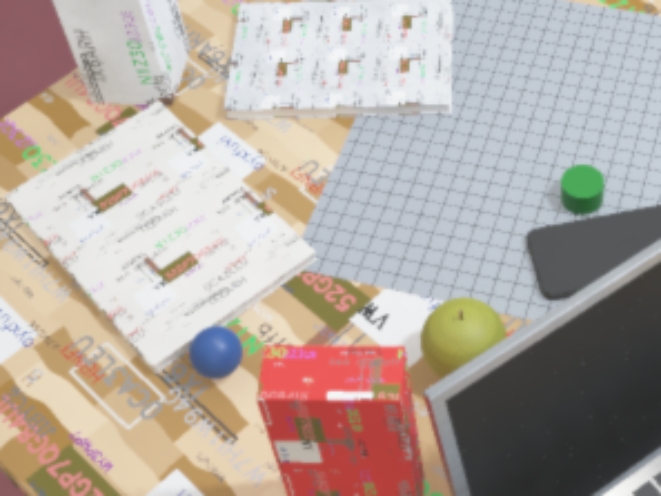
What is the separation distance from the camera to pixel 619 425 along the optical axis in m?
0.900

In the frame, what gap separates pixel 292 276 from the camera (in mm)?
1092

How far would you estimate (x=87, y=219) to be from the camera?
1141mm

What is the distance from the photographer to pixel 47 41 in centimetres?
248.5

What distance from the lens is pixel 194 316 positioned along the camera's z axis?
106.9 cm

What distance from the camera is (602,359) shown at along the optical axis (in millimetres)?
849

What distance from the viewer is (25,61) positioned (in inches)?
96.86

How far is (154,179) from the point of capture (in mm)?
1158
